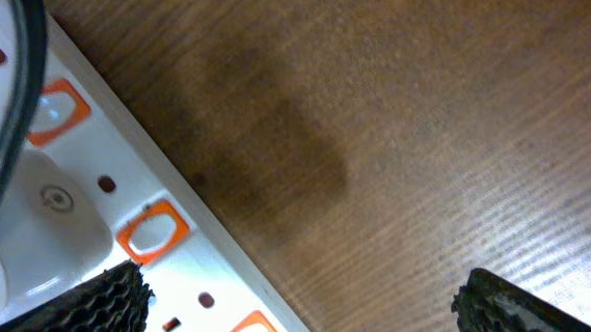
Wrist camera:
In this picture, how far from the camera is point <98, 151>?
12.1 centimeters
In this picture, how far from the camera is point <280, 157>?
14.3 centimeters
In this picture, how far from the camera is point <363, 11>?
13.1 centimeters
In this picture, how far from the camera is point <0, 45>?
11.6 centimeters
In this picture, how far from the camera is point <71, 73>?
12.1 centimeters
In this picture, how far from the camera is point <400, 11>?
13.0 centimeters
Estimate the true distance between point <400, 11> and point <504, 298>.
10.6 centimeters
